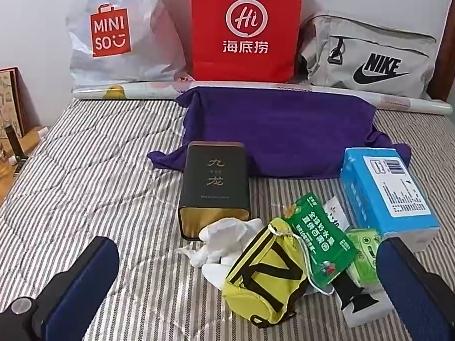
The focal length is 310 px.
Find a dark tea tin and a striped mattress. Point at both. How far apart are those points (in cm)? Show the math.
Dark tea tin: at (214, 187), depth ~ 34.8 cm
Striped mattress: at (92, 204), depth ~ 39.0 cm
Offset in the image plane ~ 18.4 cm
Depth offset = 39.0 - 34.8 = 4.2 cm
Distance = sqrt(offset in the image plane**2 + depth offset**2) = sqrt(18.4**2 + 4.2**2) = 18.9 cm
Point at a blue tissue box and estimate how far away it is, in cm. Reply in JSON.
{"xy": [388, 192], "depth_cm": 36.3}
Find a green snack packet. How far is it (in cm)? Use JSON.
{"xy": [318, 237], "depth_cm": 33.3}
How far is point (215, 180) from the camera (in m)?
0.356
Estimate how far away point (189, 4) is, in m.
0.626
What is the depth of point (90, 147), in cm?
48.5
